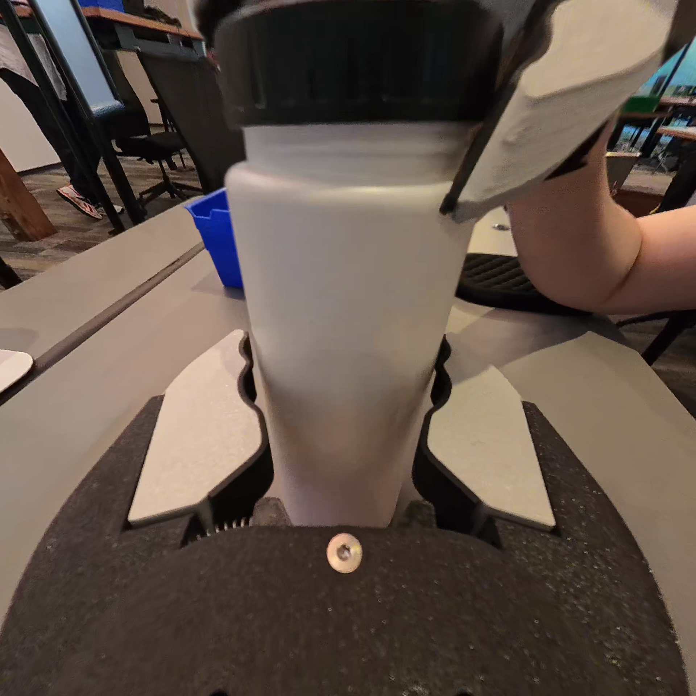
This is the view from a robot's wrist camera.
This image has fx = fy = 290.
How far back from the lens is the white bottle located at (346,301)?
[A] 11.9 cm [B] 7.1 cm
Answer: B
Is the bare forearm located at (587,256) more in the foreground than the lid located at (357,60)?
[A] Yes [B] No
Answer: B
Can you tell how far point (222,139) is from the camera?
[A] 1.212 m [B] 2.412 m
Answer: A
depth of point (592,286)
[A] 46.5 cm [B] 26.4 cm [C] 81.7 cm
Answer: B
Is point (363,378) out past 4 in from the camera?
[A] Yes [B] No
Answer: B
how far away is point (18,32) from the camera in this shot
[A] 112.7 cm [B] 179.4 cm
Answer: A
